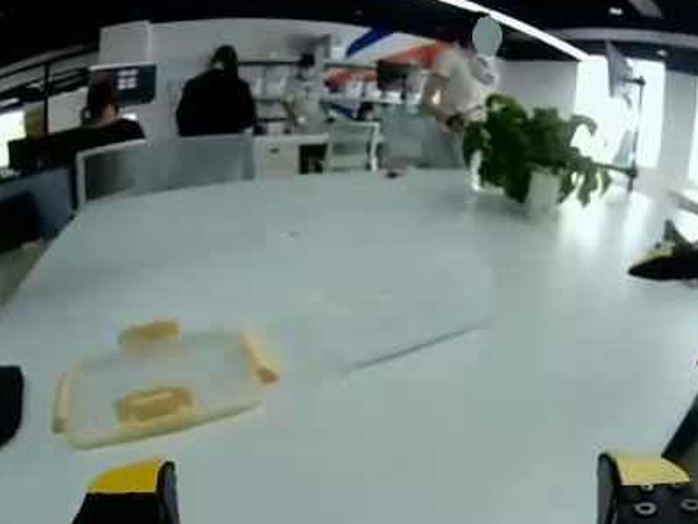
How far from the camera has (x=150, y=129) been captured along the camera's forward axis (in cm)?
423.9

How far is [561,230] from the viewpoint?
0.724 metres

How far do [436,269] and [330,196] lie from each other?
0.471 m

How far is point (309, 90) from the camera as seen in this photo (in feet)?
15.015

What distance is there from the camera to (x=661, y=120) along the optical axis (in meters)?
3.681

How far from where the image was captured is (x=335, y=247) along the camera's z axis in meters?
0.572

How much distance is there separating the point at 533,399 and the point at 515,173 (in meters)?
0.653

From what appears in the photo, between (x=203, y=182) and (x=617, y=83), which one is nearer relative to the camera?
(x=203, y=182)

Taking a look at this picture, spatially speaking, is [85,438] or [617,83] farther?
[617,83]

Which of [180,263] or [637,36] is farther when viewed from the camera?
[637,36]

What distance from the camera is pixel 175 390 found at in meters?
0.229

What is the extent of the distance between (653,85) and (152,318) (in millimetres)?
6275

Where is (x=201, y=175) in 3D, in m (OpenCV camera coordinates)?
(-0.505, -0.297, 1.189)

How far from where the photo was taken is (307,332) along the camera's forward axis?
35.7 centimetres

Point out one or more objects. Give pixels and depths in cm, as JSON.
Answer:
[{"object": "bench", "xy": [397, 394], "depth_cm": 27.7}]

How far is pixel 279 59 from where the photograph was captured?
466.0 cm

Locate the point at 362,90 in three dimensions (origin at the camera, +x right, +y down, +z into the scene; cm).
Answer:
(14.1, -244.0, 495.4)

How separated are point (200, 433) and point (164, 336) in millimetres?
108
